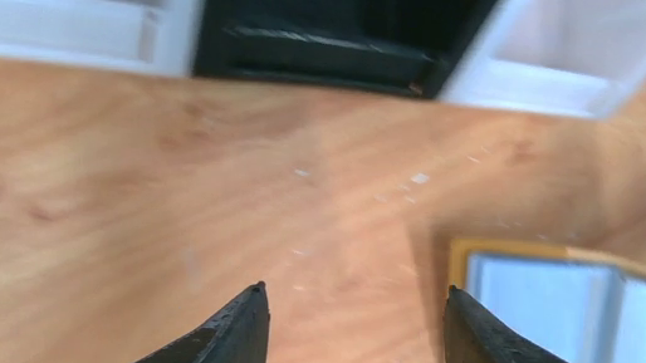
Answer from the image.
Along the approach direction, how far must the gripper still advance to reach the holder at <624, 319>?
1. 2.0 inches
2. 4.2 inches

1. 2.0 inches

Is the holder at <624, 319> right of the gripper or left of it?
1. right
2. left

1. right

